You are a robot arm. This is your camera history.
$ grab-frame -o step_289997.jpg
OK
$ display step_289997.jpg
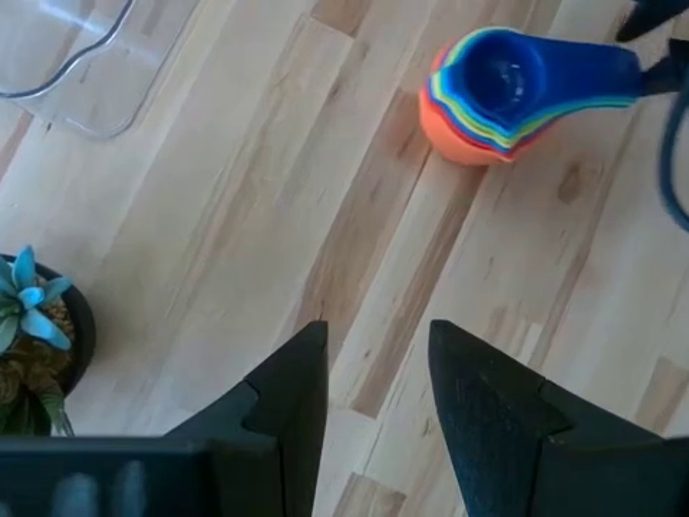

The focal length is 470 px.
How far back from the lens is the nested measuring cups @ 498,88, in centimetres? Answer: Around 27.6 cm.
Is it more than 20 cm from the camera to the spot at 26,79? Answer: Yes.
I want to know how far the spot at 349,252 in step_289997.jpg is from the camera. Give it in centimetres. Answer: Around 34.0 cm.
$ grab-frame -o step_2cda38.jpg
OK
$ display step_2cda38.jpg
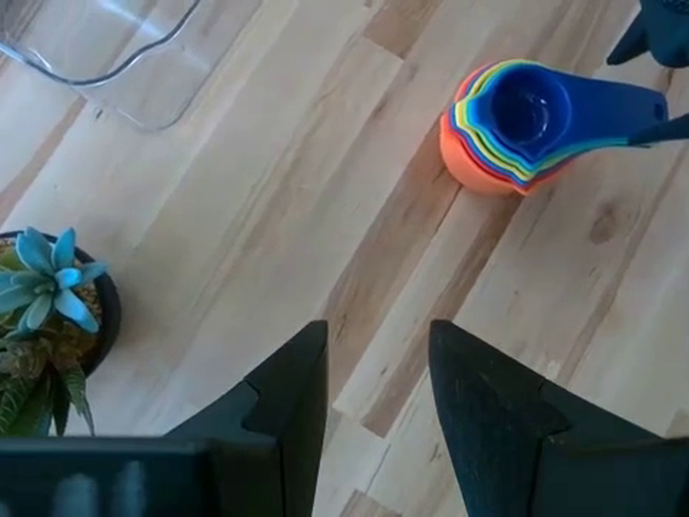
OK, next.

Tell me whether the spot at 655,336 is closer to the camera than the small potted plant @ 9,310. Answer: No.
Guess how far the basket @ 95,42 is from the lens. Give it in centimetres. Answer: Around 34.2 cm.
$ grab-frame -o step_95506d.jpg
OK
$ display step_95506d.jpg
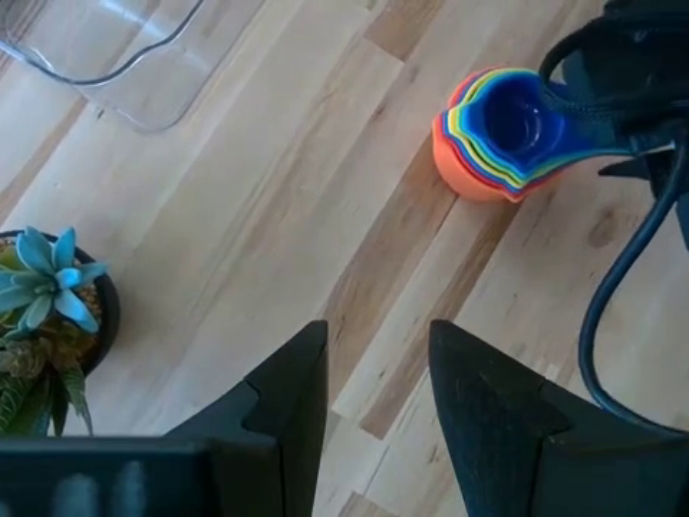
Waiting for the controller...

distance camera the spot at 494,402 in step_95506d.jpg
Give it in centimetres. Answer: Around 7.1 cm.
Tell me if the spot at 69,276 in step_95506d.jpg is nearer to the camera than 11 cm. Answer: No.
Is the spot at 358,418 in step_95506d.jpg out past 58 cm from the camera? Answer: No.
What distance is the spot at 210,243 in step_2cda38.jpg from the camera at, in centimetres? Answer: Around 33.6 cm.
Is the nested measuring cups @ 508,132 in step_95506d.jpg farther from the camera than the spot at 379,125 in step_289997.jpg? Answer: No.
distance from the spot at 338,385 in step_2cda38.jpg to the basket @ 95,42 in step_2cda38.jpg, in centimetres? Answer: Around 30.9 cm.
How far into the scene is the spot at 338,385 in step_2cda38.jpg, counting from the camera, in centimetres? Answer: Around 33.3 cm.
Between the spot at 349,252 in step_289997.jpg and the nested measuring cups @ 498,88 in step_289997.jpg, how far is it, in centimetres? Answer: Around 14.5 cm.
